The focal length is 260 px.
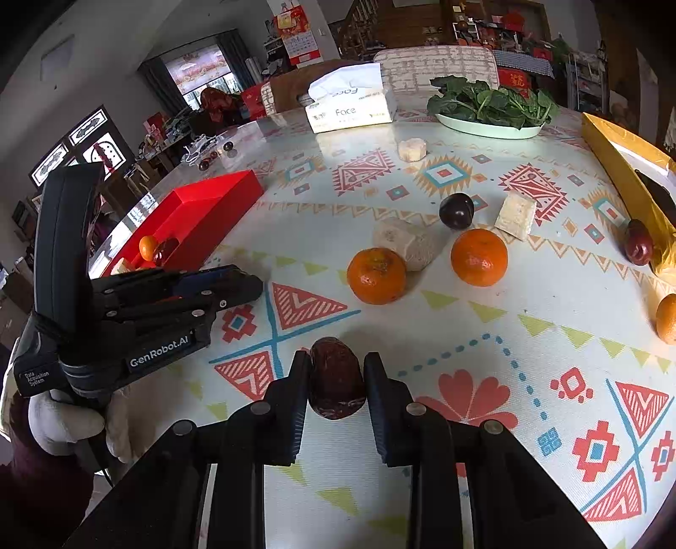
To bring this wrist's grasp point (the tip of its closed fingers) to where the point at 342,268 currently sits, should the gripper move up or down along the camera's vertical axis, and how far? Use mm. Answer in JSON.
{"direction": "up", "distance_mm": 53}

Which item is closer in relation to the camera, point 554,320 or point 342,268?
point 554,320

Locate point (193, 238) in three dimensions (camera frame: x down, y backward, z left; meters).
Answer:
(-0.054, -0.233, 0.143)

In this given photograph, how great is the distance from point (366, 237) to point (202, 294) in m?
0.12

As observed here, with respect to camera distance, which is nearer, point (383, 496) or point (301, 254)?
point (383, 496)

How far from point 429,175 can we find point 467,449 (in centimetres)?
23.4

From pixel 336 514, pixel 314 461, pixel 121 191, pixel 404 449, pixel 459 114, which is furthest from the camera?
pixel 121 191

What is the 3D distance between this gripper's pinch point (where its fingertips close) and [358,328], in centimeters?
2.9

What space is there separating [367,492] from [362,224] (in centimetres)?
18.6

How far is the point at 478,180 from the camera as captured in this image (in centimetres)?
20.0

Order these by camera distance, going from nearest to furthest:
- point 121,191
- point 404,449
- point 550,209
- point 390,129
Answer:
point 404,449 < point 550,209 < point 390,129 < point 121,191

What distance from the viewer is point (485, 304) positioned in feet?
0.43

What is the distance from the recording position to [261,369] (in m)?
0.15

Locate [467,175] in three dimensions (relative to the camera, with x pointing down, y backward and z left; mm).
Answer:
(-112, -208, -128)

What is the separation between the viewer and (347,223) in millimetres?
213

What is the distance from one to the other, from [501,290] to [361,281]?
86mm

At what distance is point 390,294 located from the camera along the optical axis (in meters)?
0.14

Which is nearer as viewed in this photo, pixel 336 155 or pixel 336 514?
pixel 336 514

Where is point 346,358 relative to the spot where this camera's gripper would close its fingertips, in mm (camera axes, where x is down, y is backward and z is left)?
(-7, 16, -4)

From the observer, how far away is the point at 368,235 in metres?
0.20

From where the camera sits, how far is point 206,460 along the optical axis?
0.202ft

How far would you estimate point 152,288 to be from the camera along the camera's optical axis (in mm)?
156

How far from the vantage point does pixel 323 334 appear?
0.15m

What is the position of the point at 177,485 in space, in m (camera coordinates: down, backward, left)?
(0.049, -0.043, 0.040)

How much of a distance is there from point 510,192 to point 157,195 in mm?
822

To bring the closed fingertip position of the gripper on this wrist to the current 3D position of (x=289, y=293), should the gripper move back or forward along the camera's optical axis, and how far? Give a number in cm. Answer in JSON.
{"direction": "forward", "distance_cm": 5.5}

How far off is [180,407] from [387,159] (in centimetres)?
31.3
